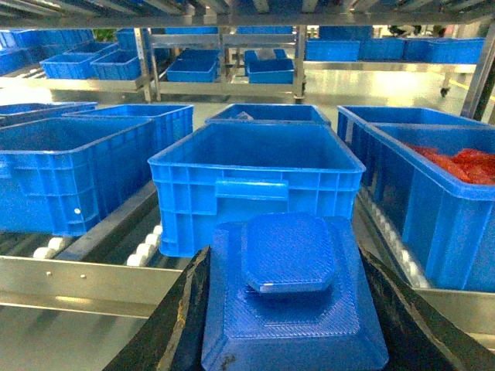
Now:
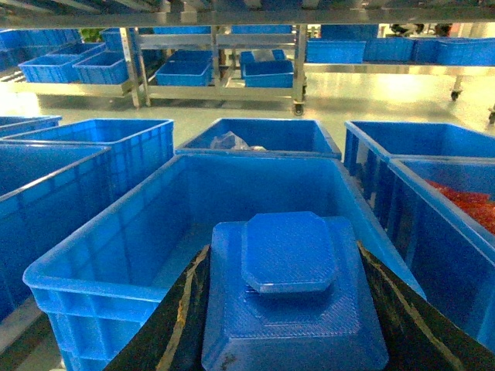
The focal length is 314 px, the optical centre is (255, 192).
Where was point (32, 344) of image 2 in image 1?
[122, 235]
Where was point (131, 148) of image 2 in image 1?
[166, 123]
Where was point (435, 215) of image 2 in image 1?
[390, 152]
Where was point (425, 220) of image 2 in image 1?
[385, 159]
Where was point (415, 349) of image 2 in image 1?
on the gripper
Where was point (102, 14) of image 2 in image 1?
[137, 16]
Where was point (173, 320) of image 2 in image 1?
on the gripper
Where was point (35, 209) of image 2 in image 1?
[115, 152]
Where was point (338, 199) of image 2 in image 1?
[326, 149]
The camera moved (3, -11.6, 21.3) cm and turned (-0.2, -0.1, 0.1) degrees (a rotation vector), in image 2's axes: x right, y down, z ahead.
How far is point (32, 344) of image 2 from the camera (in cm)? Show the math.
Match in image 1: (122, 235)
Lens distortion: small
With the camera's turn undone = (122, 235) rotated by (0.2, 0.1, -0.1) degrees = (123, 234)
Disparity in y = 234 - 344 = -110 px
Pixels from centre = 234 - 192 = 42 px
Depth = (focal length * move down - pixels from centre * move ahead) / disparity = (314 * (-11.6) - 42 * 21.3) / (-110) = (-3642.4 - 894.6) / (-110) = -4537 / (-110) = 41.2 cm
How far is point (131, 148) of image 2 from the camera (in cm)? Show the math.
Match in image 1: (166, 123)
Lens distortion: small
With the camera's turn undone = (166, 123) rotated by (0.2, 0.1, -0.1) degrees = (166, 122)
Disparity in x = 166 - 131 = 35 px
Pixels from centre = 166 - 255 = -89 px
Depth = (focal length * move right - pixels from centre * move ahead) / disparity = (314 * 3 - (-89) * 21.3) / 35 = (942 - (-1895.7)) / 35 = 2837.7 / 35 = 81.1 cm
